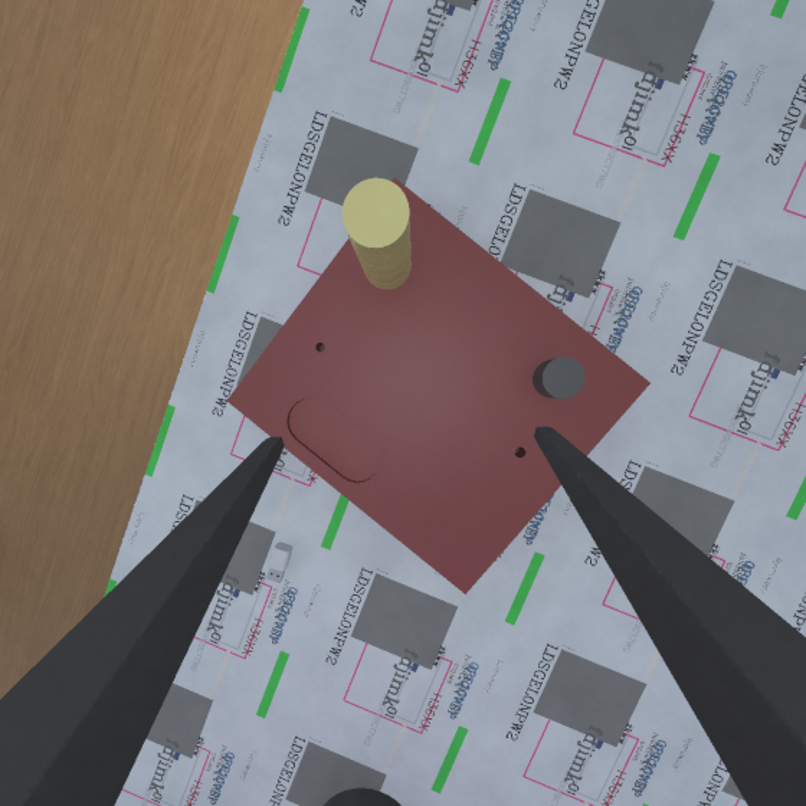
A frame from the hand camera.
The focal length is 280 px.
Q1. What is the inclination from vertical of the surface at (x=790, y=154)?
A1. 90 deg.

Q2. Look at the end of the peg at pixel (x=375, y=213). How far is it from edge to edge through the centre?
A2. 0.032 m.

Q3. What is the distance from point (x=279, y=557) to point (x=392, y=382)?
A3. 0.172 m.

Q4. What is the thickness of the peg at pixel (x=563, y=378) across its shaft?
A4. 0.025 m.

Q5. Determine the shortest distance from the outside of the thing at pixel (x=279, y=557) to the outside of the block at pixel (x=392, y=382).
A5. 0.078 m.

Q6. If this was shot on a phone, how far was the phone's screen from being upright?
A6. 86 deg.

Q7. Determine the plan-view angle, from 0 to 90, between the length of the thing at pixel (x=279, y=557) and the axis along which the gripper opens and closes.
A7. 70 deg.

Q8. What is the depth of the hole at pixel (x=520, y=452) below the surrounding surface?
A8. 0.012 m.

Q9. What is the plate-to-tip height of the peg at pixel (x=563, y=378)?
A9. 0.014 m.

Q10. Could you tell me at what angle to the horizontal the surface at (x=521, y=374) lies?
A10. 0 deg.

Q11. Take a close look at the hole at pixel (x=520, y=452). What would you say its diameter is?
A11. 0.007 m.

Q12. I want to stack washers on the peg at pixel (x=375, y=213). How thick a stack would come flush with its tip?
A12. 0.055 m.

